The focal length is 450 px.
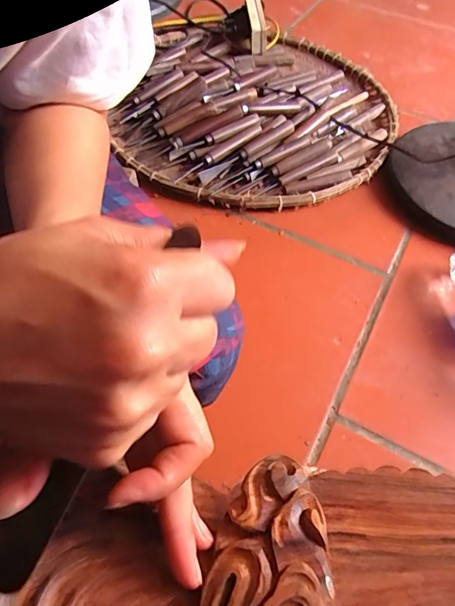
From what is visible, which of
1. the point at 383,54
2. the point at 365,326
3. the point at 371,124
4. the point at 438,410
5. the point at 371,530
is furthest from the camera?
the point at 383,54

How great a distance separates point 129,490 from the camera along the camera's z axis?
18.0 centimetres

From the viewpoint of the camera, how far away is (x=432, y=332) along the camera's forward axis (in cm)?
56.2

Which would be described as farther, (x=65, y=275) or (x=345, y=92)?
(x=345, y=92)

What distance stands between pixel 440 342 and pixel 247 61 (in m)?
0.65

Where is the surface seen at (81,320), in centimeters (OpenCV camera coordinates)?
(-4.2, 0.5, 13.2)

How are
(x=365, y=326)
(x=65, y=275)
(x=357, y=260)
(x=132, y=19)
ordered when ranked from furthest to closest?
(x=357, y=260)
(x=365, y=326)
(x=132, y=19)
(x=65, y=275)

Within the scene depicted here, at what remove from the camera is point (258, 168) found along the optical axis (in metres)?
0.68

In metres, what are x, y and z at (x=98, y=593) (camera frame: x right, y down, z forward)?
(-0.055, 0.124, 0.193)

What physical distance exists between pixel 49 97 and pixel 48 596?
301 millimetres

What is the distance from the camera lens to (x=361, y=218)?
0.69 metres

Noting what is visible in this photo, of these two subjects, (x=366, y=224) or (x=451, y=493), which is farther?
(x=366, y=224)

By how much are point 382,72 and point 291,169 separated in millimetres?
456

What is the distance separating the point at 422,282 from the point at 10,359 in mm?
577

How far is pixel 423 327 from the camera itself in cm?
56.5

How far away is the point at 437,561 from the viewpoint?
0.659 ft

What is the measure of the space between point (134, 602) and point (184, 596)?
0.84 inches

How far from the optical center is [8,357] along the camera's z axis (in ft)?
0.44

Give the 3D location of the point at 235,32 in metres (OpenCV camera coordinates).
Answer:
(0.015, -0.549, 0.923)

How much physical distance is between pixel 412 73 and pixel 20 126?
0.89m

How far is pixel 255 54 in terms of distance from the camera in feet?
2.98

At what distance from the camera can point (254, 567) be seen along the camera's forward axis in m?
0.19

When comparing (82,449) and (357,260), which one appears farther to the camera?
(357,260)
